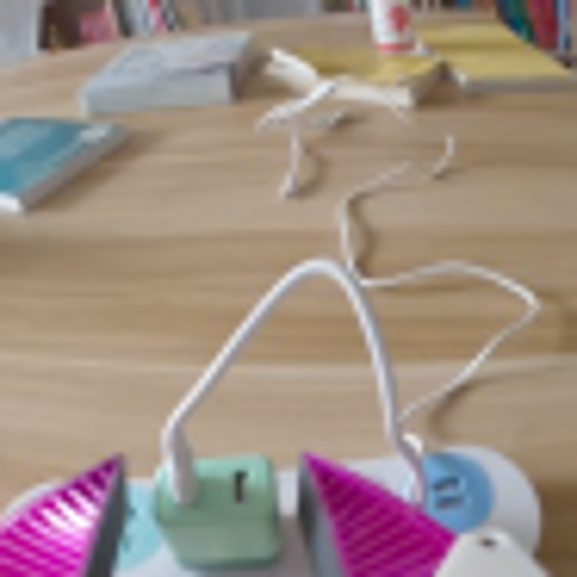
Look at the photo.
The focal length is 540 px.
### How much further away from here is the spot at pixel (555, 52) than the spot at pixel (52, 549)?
by 175.7 cm

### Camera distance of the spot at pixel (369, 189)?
I'd say 47.1 cm.

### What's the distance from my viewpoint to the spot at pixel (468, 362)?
31.3 cm.

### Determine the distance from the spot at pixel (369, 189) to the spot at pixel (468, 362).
Roughly 20.8 cm in a straight line.

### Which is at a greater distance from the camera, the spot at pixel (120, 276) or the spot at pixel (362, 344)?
It's the spot at pixel (120, 276).

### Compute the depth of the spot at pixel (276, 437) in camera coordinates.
It's 28.7 cm away.

